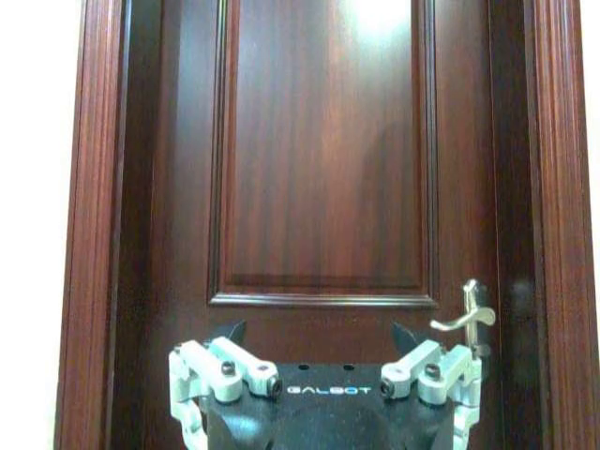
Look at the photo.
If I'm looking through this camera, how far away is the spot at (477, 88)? Around 0.618 meters
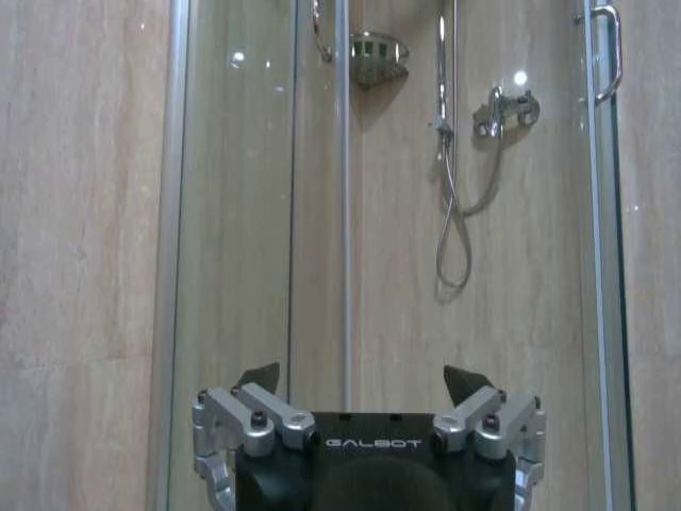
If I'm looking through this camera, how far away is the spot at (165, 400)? Around 0.740 meters
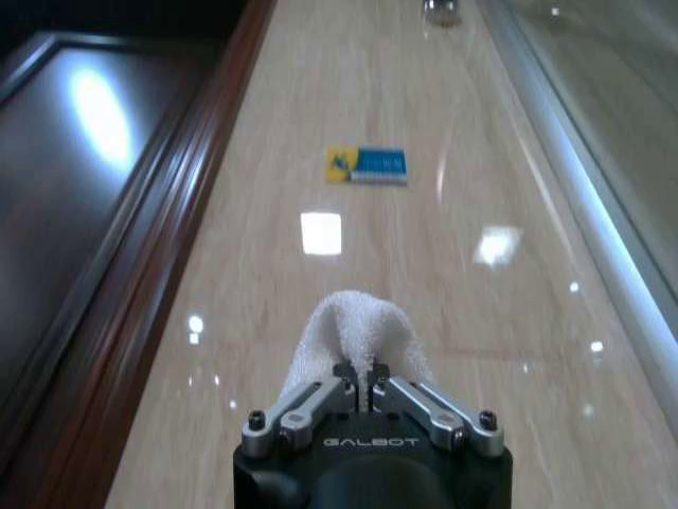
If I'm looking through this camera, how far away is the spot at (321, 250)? Around 0.431 meters
